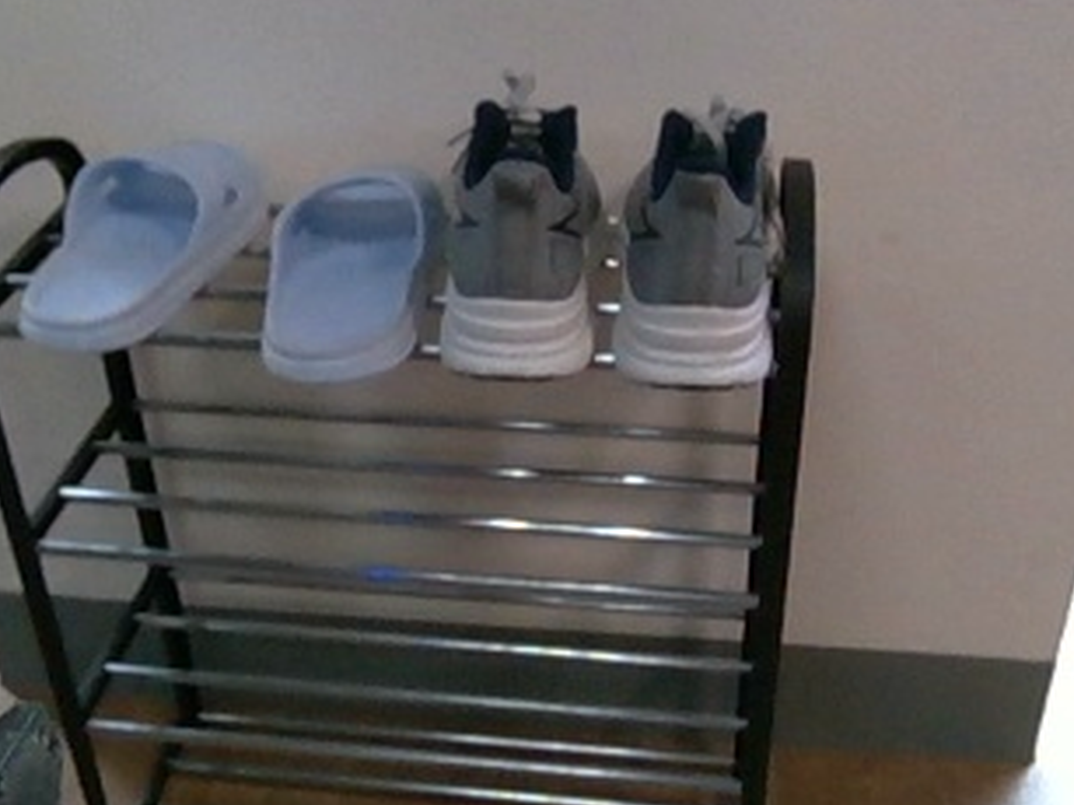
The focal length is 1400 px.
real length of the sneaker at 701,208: 12.8 cm
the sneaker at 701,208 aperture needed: 7.3 cm
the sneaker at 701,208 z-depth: 68.1 cm
